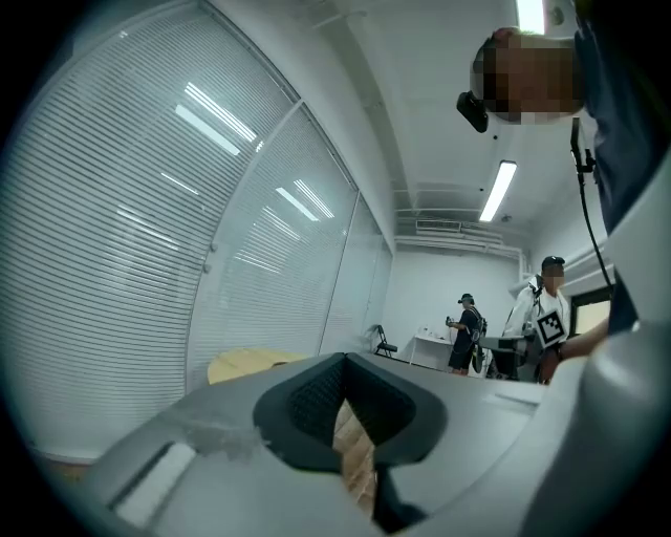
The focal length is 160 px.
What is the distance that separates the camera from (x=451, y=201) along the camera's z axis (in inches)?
107.60

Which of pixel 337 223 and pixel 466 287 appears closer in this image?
pixel 337 223

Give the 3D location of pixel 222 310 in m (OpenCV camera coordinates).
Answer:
(-0.615, 0.204, 0.698)

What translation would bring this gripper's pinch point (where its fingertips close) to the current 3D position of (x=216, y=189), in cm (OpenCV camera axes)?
(-60.5, -44.9, 48.1)

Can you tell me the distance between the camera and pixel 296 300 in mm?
1168

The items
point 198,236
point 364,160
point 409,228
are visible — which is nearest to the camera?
point 198,236

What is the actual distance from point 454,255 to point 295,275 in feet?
12.334

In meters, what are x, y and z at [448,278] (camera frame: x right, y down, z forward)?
(2.456, 0.154, 3.241)

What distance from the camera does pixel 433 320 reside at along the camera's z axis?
314.2 cm

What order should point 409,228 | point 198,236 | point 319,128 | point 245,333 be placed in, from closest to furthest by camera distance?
point 198,236 < point 245,333 < point 319,128 < point 409,228

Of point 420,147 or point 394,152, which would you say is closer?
point 420,147

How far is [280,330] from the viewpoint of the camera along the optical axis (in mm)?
1049

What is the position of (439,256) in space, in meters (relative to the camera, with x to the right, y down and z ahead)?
(2.364, -0.369, 3.441)

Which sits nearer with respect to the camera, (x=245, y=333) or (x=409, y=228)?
(x=245, y=333)

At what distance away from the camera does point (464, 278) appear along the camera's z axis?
3.084 meters

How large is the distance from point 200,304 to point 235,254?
305mm

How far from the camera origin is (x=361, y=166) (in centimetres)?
176.1

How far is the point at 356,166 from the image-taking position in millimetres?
1671

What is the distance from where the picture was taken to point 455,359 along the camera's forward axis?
211.8 cm

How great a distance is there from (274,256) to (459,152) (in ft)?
9.390

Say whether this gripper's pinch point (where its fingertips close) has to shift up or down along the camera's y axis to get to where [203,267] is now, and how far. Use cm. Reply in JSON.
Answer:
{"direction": "up", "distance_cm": 7.1}

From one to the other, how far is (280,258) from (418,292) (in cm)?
330.5

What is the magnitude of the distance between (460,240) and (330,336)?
10.381 ft

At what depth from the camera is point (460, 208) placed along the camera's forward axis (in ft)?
9.090

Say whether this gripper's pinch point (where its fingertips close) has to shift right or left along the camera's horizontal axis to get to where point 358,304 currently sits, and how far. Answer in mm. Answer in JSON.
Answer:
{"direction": "right", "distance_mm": 228}

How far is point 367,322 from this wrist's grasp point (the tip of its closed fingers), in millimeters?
2720

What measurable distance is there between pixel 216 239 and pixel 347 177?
57.87 inches
